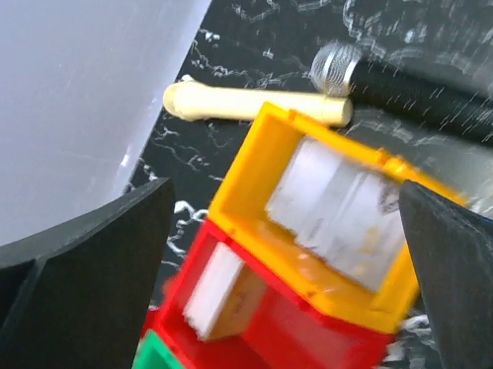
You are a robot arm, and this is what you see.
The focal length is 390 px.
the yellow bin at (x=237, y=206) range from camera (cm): 36.2
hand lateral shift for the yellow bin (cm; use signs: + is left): +4.8
